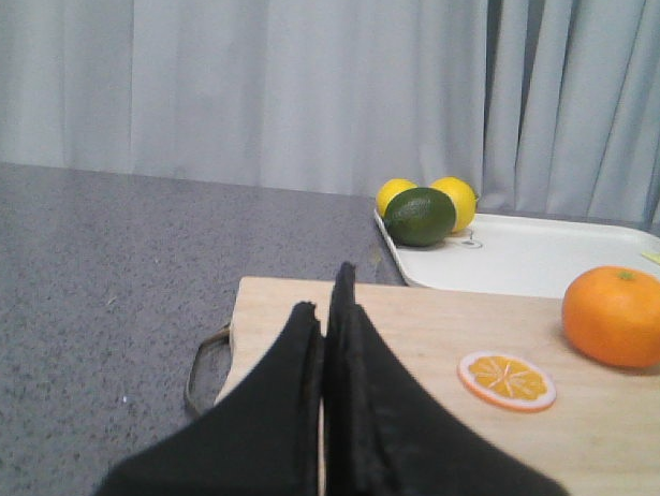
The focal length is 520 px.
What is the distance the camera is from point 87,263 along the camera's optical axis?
466mm

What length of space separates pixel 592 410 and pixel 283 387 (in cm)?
29.0

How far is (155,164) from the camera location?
757 mm

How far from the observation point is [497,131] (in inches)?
30.33

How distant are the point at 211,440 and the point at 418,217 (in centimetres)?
51.0

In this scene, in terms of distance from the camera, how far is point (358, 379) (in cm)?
8.6

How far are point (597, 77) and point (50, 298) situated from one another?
2.475 feet

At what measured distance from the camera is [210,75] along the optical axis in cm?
71.8

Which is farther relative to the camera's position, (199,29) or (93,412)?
(199,29)

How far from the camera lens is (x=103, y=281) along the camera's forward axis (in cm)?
43.4

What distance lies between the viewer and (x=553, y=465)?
0.267m

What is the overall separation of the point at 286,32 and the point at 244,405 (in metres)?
0.708

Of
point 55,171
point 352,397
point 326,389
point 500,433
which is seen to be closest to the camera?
point 352,397

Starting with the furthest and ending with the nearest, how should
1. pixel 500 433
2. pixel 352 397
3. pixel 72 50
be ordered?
pixel 72 50 > pixel 500 433 > pixel 352 397

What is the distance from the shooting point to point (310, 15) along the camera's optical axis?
27.68 inches

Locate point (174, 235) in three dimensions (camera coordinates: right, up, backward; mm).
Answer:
(-163, 13, -553)

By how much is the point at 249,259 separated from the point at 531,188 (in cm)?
50.6

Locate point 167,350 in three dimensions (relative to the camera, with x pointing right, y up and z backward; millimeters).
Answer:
(-105, -66, -349)

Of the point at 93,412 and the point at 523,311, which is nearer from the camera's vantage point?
the point at 93,412

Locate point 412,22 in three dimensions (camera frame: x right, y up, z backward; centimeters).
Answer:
(11.4, 31.2, -71.4)

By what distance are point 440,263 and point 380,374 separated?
47.7 centimetres

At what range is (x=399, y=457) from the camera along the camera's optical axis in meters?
0.064

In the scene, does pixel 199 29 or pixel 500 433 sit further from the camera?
pixel 199 29
